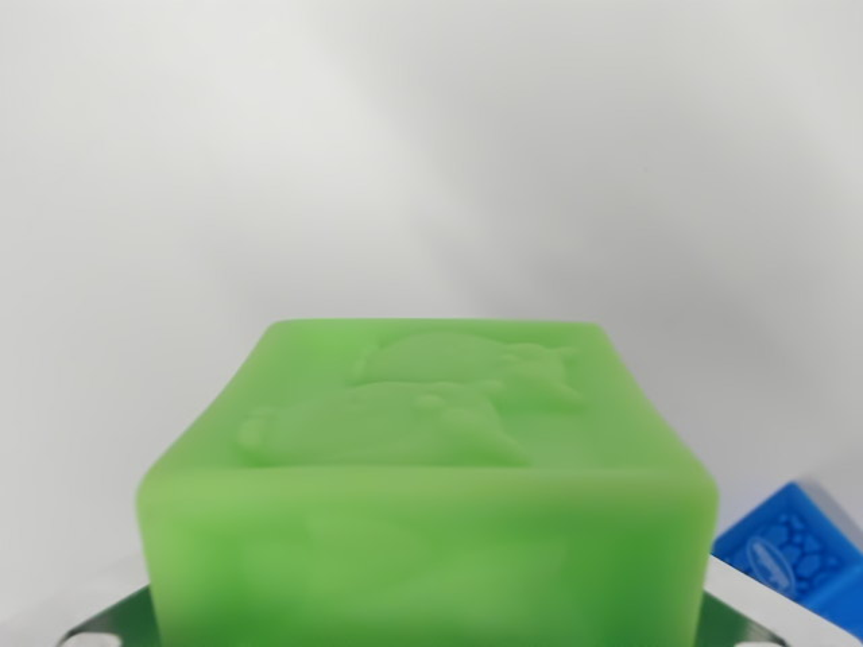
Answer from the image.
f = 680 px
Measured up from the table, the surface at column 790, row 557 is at 3 cm.
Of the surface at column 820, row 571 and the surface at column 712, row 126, the surface at column 820, row 571 is higher.
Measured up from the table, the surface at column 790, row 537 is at 2 cm.
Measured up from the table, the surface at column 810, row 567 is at 3 cm.
